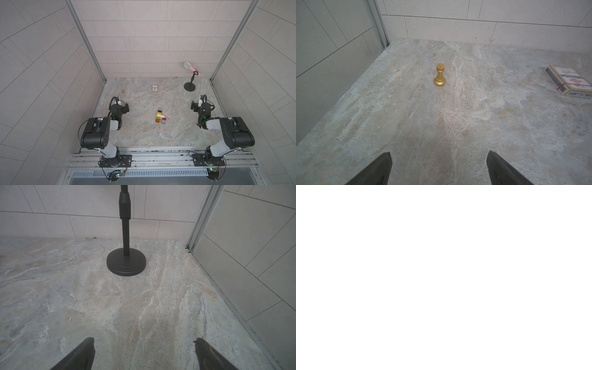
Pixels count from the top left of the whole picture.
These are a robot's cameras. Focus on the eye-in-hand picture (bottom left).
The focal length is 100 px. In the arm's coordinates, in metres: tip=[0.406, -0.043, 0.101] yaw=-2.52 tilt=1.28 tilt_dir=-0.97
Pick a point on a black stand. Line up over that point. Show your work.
Black stand: at (126, 262)
Spot straight below the gripper: (139, 365)
Gap right in the picture ≈ -0.045 m
Gap up in the picture ≈ 0.217 m
Picture right, in the arm's axes = (cos(yaw), sin(yaw)) = (cos(-2.52), sin(-2.52)) = (-0.813, -0.582)
Picture up, in the arm's axes = (-sin(yaw), cos(yaw)) = (0.582, -0.813)
Move = gap right × picture right + gap up × picture up = -0.045 × (-0.813, -0.582) + 0.217 × (0.582, -0.813) = (0.163, -0.150) m
Target = tip + move = (0.406, -0.043) + (0.163, -0.150) = (0.569, -0.193) m
Length of the move = √(0.163² + (-0.150)²) = 0.222 m
Lined up to begin with (within 0.02 m)? 0.222 ≥ 0.02, so no
